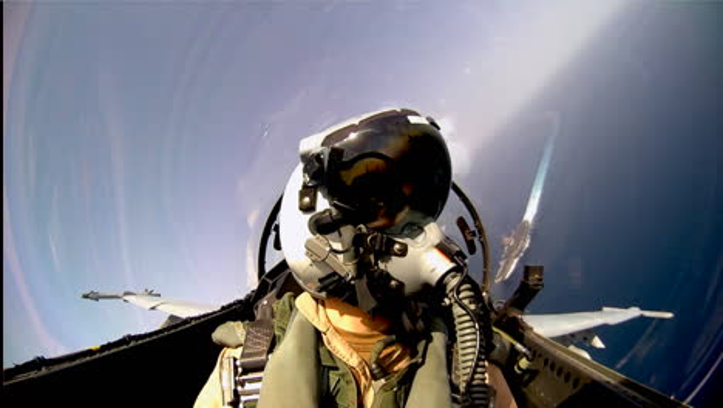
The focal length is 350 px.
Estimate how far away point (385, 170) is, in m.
0.535
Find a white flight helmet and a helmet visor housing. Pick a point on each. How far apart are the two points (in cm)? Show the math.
White flight helmet: pixel (368, 209), depth ≈ 54.1 cm
Helmet visor housing: pixel (388, 170), depth ≈ 53.5 cm
Gap across the image ≈ 6.7 cm
Depth gap = 54.1 − 53.5 = 0.6 cm
Straight-line distance = √(gap across the image² + depth gap²) = √(6.7² + 0.6²) = 6.7 cm
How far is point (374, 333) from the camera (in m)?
0.571
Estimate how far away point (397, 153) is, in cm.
53.3
